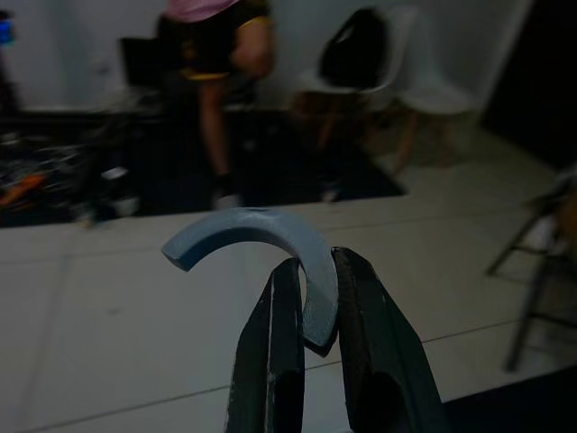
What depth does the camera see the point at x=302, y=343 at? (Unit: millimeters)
about 72 mm
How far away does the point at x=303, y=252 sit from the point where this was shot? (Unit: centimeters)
about 9.4 cm
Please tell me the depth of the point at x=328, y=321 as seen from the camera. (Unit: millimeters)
about 81 mm
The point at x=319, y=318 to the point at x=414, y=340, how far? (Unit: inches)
about 0.8 in
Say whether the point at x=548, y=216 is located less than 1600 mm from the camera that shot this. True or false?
true
